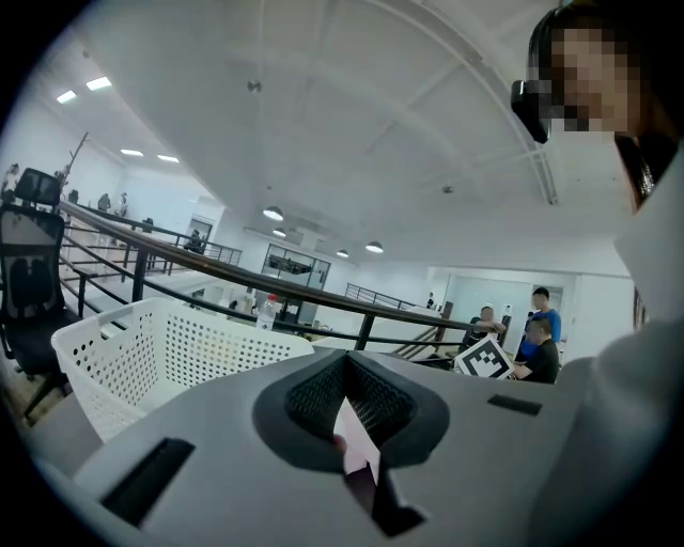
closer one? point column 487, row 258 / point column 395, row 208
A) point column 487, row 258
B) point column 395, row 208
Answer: A
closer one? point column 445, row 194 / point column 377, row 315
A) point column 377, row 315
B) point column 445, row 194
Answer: A
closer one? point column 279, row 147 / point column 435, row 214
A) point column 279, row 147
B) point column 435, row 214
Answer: A
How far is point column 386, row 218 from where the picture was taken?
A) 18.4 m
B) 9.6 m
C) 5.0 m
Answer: C
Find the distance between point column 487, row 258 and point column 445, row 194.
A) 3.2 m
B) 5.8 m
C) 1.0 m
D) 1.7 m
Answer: D
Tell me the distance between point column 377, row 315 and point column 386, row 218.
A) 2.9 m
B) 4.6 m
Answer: B
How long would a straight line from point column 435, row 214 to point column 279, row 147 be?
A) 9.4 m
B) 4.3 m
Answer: B
